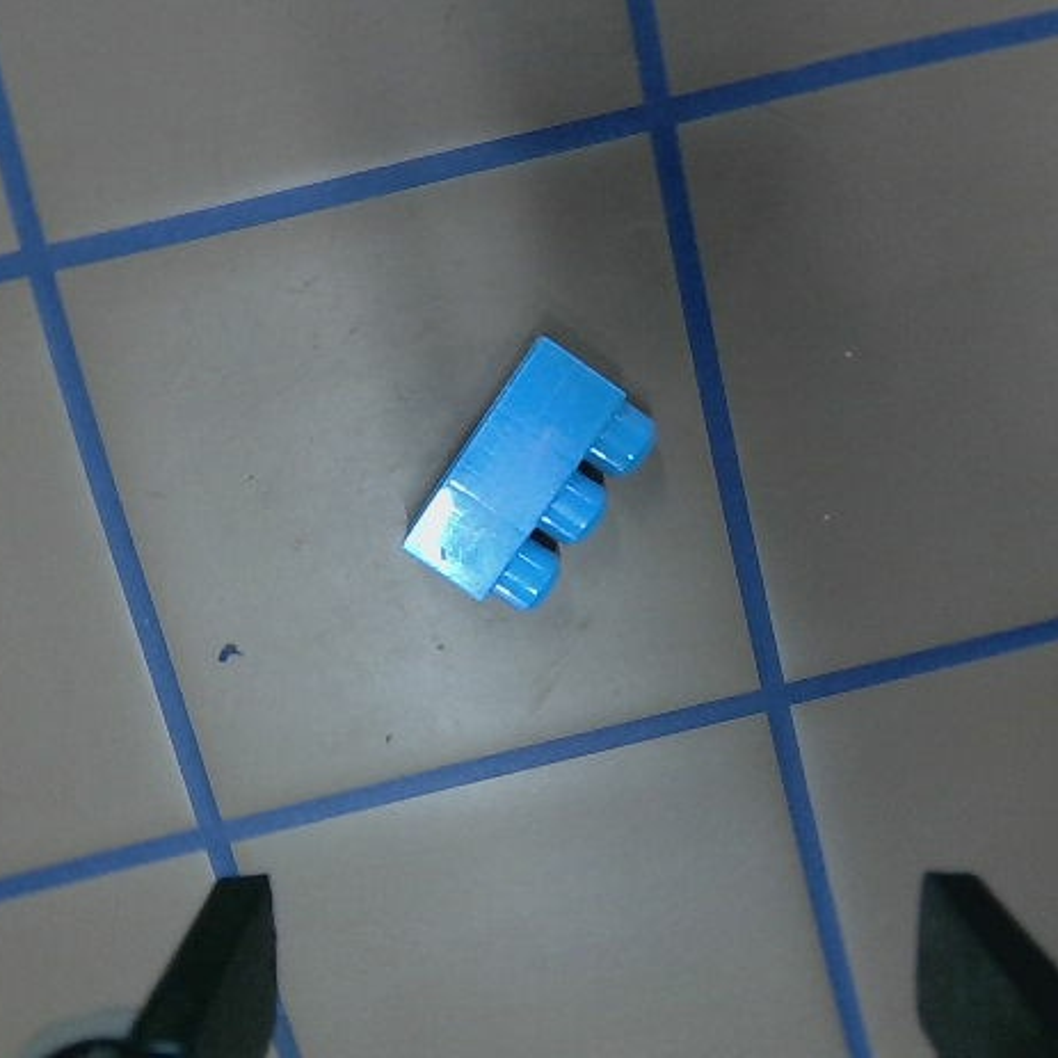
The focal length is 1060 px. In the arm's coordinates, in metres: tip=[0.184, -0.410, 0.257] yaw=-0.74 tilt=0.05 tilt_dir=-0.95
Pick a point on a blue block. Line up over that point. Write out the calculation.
Blue block: pixel (517, 485)
Going straight down, the gripper lands at: (527, 590)
Gap right in the picture ~ -0.003 m
Gap up in the picture ~ 0.039 m
Picture right, in the arm's axes = (cos(yaw), sin(yaw)) = (cos(-0.74), sin(-0.74)) = (0.738, -0.674)
Picture up, in the arm's axes = (-sin(yaw), cos(yaw)) = (0.674, 0.738)
Move = gap right * picture right + gap up * picture up = -0.003 * (0.738, -0.674) + 0.039 * (0.674, 0.738) = (0.024, 0.031) m
Goal = tip + move = (0.184, -0.410) + (0.024, 0.031) = (0.208, -0.379) m
Distance to move = sqrt(0.024**2 + 0.031**2) = 0.039 m
Lined up before moving (within 0.02 m)? 0.039 >= 0.02, so no
